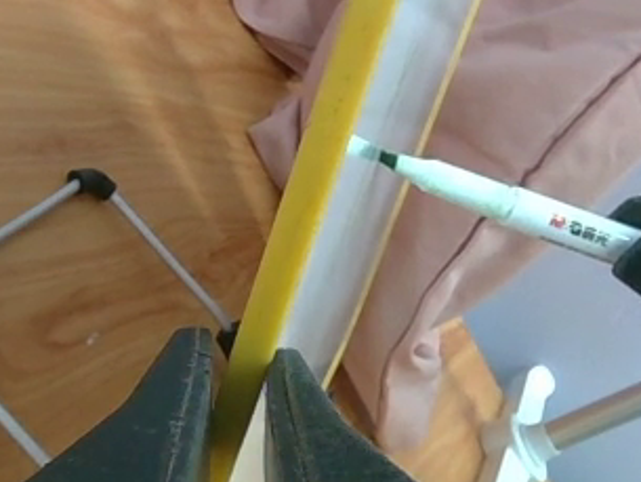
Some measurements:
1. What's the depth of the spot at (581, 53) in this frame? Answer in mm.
478 millimeters, roughly.
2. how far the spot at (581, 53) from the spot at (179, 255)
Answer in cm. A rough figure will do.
I get 23 centimeters.
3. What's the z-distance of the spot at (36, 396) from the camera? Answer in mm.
About 312 millimeters.
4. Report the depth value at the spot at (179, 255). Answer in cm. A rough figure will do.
The camera is 45 centimeters from the spot at (179, 255).
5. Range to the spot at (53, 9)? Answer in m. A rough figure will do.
That's 0.46 meters.
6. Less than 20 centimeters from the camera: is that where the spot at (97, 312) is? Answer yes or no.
no
